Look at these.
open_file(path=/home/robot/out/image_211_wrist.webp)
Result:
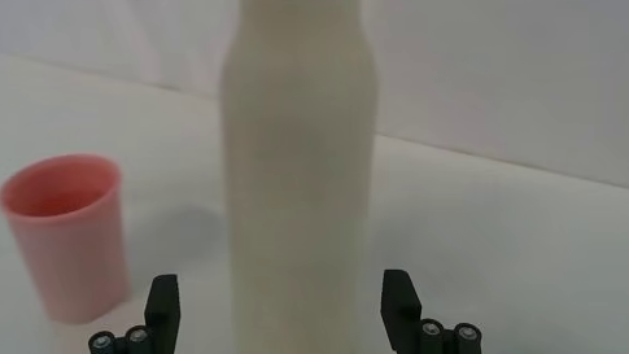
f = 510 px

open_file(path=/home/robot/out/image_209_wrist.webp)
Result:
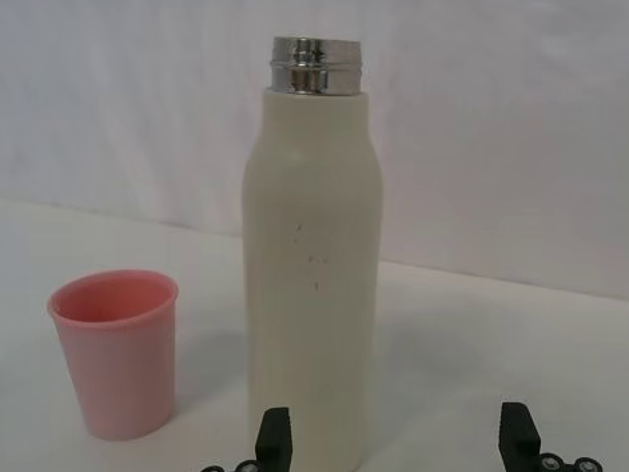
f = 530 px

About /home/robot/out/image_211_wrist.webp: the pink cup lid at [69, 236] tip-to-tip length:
10.1 cm
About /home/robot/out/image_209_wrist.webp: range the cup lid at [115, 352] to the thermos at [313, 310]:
11.8 cm
